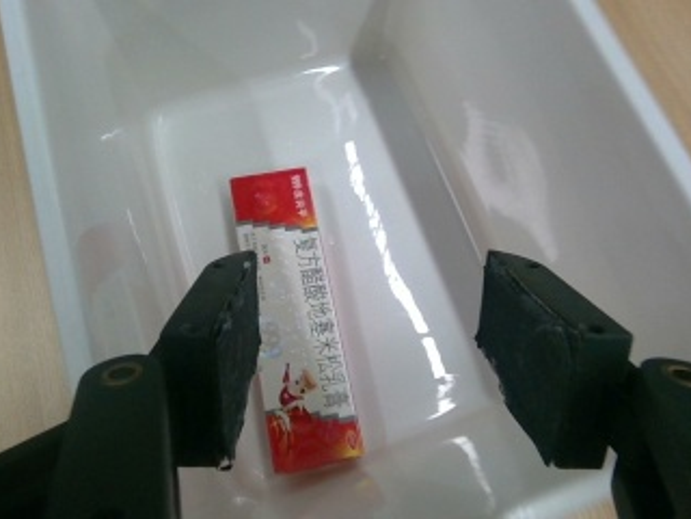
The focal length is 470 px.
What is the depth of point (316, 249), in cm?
23.1
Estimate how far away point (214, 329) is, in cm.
7.2
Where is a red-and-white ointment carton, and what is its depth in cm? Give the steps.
Pixel: (312, 424)
Endpoints: (271, 174), (319, 466)
Span in pixels = sqrt((319 - 271)**2 + (466 - 174)**2) = 296 px
True span ~ 14.1 cm
Distance from the camera = focal length * true span / span in pixels = 470 * 14.1 / 296 = 22.4 cm
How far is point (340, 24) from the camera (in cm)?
26.6
